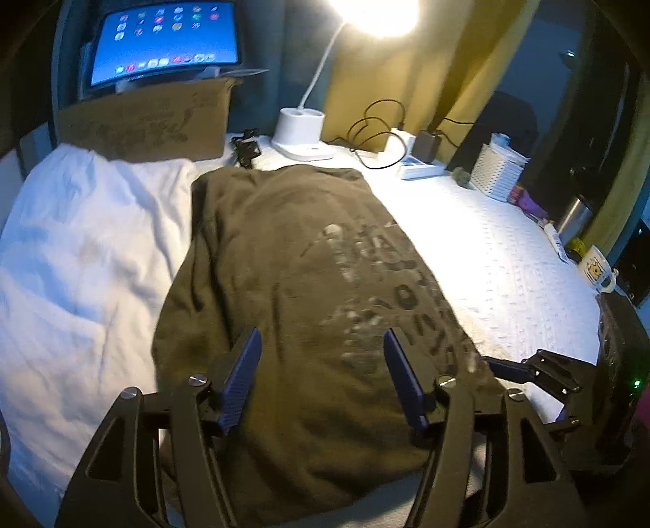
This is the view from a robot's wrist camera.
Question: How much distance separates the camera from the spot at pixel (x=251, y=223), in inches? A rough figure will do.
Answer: Looks like 8 in.

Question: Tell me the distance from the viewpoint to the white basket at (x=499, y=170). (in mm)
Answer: Maybe 449 mm.

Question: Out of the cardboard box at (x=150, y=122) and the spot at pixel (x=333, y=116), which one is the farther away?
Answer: That would be the spot at pixel (x=333, y=116).

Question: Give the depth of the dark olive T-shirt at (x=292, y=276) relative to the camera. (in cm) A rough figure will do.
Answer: Estimated at 17 cm.

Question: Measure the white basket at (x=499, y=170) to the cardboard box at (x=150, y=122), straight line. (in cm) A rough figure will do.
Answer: Around 69 cm.

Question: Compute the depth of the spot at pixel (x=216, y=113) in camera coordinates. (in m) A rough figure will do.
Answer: Around 0.29 m.

